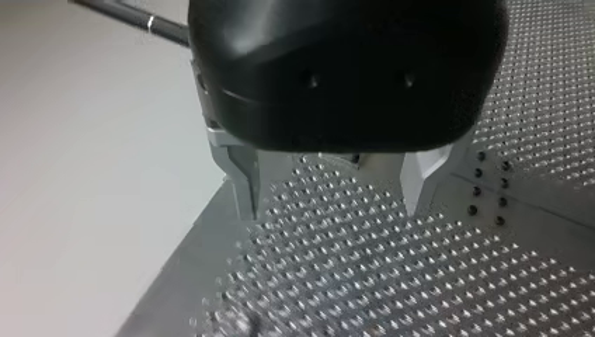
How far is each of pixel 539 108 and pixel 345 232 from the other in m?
0.38

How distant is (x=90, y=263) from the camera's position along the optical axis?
0.39 metres

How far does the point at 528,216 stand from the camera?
476 millimetres

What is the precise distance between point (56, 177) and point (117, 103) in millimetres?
133

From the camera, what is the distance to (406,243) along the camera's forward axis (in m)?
0.43

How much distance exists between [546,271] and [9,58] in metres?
0.70

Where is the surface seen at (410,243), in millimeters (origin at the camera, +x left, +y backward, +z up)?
(-109, -430, -62)

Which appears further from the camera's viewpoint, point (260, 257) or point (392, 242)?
point (392, 242)

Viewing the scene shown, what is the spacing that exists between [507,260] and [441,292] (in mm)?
88

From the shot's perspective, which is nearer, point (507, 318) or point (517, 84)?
point (507, 318)

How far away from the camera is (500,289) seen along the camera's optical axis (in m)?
0.41

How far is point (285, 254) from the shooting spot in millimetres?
401

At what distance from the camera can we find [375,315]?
0.38 metres

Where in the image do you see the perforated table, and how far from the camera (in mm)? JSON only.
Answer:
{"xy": [421, 280], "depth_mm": 405}

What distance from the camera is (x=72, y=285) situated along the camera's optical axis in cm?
36.9

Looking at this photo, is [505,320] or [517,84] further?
[517,84]

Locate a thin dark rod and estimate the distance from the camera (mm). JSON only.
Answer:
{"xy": [132, 17], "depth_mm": 665}

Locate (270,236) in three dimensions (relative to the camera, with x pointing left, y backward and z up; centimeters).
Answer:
(3.1, -41.2, -5.3)

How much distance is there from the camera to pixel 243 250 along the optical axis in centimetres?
39.8
